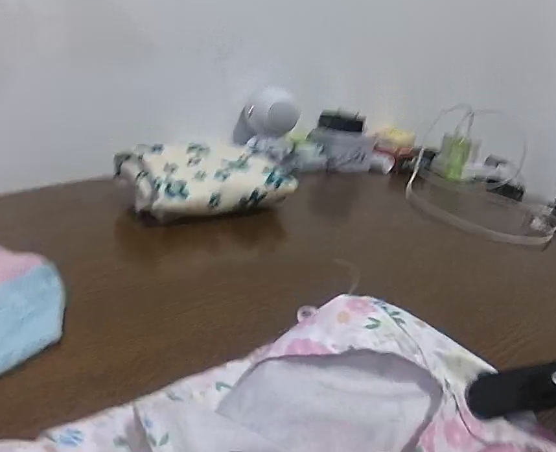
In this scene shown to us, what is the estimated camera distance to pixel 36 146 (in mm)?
598

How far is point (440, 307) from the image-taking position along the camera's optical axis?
349mm

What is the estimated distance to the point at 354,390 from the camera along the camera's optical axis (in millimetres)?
167

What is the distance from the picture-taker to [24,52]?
0.549 m

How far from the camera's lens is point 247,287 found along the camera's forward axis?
0.345m

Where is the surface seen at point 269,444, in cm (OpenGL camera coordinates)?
(-0.4, -7.2, -14.8)

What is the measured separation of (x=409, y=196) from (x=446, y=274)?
11.86 inches

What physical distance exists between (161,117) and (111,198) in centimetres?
19.9

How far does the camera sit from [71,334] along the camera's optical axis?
26.6cm

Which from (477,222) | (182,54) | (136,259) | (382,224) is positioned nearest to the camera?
(136,259)

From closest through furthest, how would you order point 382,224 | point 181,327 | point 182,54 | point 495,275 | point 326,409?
point 326,409
point 181,327
point 495,275
point 382,224
point 182,54

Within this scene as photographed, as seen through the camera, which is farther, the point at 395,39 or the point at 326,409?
the point at 395,39

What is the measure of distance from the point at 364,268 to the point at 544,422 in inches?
8.14

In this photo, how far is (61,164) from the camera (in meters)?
0.625

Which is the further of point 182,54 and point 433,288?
point 182,54

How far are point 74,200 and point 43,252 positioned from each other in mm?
165

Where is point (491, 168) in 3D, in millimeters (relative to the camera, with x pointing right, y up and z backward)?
(454, 144, -979)

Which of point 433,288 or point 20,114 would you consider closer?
point 433,288

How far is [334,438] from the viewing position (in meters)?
0.153

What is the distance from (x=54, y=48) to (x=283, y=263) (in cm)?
45.1

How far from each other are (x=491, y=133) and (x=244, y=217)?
94.6 centimetres

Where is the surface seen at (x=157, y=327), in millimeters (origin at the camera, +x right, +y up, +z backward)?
(-73, -59, -280)

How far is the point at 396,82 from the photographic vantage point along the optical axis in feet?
3.115
